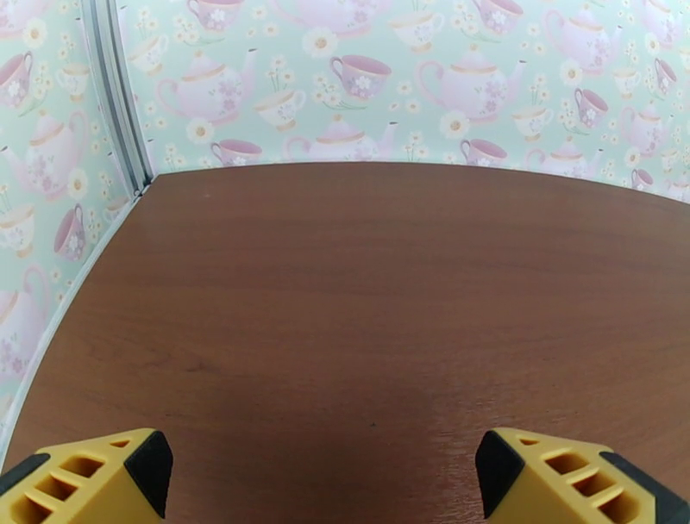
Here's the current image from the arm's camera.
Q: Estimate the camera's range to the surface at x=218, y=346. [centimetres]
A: 22.8 centimetres or so.
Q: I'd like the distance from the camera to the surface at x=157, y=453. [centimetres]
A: 7.9 centimetres or so.
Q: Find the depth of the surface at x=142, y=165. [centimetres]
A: 41.9 centimetres from the camera.
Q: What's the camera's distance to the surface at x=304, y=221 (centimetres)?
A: 32.4 centimetres.
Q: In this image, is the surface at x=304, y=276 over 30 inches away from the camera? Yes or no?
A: no
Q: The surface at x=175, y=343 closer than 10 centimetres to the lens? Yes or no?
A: no
